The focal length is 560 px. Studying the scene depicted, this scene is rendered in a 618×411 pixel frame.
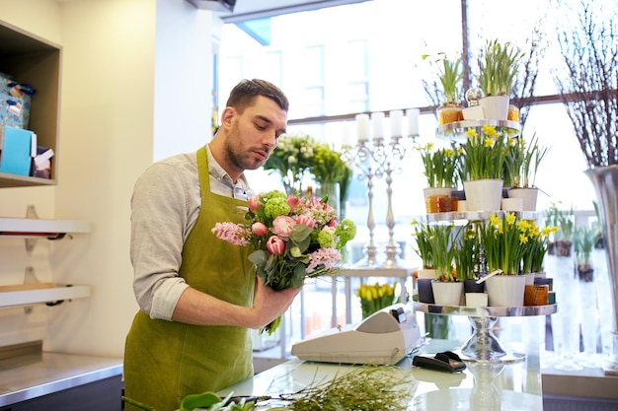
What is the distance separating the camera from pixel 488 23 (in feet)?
13.0

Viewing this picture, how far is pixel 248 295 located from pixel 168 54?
176cm

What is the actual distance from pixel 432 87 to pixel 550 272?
1458mm

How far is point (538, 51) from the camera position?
346cm

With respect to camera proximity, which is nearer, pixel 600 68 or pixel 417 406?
pixel 417 406

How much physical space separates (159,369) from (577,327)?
8.71 ft

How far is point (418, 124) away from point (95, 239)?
210cm

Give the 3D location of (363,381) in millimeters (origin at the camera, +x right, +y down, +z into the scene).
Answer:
(110, 355, 1132)

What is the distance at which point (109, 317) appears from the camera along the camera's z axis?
291cm

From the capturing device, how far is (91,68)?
3014mm

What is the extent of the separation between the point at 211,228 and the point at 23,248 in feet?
5.55

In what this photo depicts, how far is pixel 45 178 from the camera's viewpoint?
2.50 metres

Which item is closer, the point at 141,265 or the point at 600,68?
the point at 141,265

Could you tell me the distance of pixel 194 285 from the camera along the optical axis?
5.30ft

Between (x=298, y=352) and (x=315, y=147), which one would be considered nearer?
(x=298, y=352)

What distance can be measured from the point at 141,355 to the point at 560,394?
2.31 metres

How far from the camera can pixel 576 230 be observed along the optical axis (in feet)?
10.7

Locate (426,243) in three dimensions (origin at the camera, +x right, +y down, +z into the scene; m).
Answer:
(0.45, 0.15, 2.14)

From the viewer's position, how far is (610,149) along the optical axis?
118 inches

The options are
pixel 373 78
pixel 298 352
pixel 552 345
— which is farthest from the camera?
pixel 373 78

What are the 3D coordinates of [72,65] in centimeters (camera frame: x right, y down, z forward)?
(-128, -76, 305)

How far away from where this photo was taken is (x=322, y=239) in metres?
1.32

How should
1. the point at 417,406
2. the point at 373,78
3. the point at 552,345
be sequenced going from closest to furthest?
the point at 417,406 → the point at 552,345 → the point at 373,78
